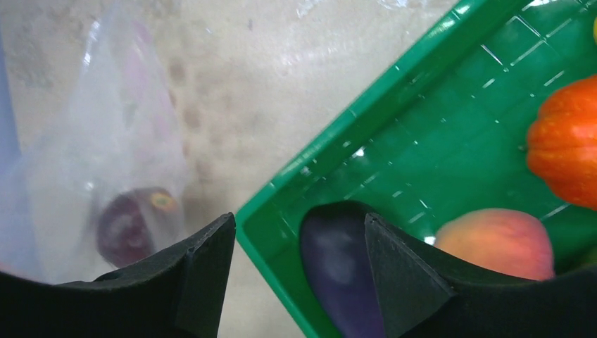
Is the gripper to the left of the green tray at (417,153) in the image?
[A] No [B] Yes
B
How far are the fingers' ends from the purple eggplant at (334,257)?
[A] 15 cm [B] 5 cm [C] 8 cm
C
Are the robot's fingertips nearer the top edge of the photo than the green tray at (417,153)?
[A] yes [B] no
B
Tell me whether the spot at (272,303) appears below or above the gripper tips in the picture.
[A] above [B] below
B
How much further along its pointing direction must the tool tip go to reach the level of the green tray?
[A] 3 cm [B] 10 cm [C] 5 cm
B
